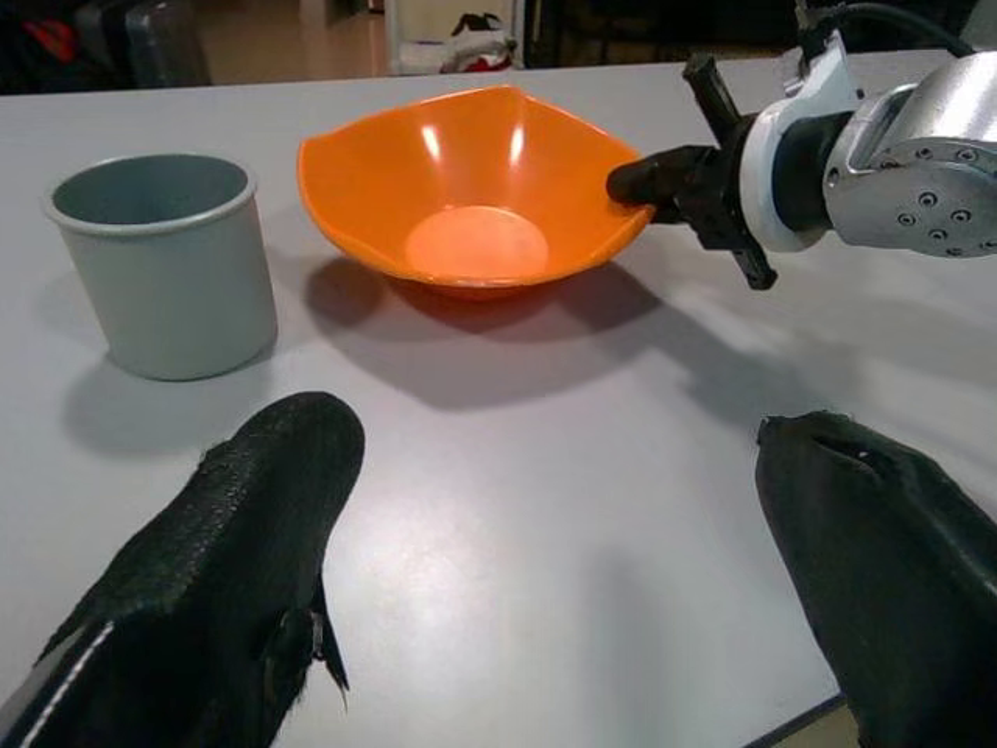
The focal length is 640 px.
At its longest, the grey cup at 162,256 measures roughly 4.2 inches.
